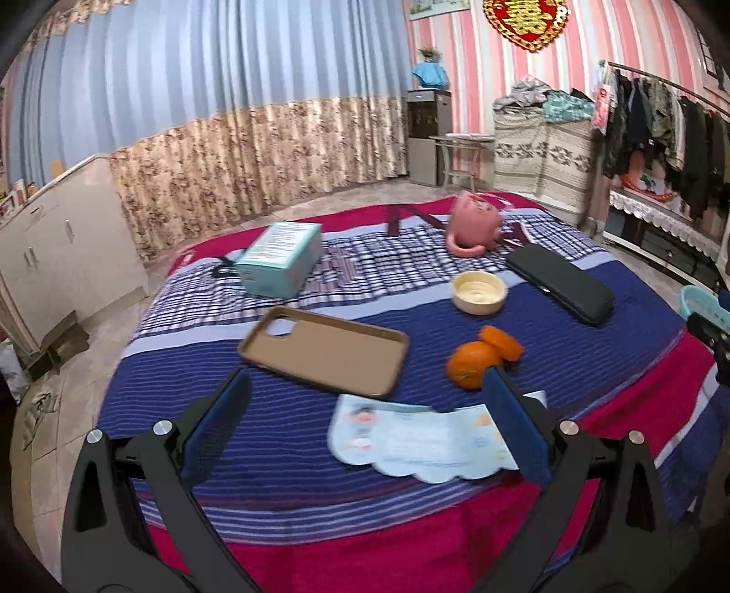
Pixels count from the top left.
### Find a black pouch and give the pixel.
[561, 283]

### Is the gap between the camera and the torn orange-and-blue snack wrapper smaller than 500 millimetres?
I can't find the torn orange-and-blue snack wrapper in this picture.

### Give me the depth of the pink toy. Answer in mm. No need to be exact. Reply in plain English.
Its depth is about 345 millimetres.

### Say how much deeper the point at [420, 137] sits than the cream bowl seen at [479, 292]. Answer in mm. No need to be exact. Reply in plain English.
by 2223 millimetres

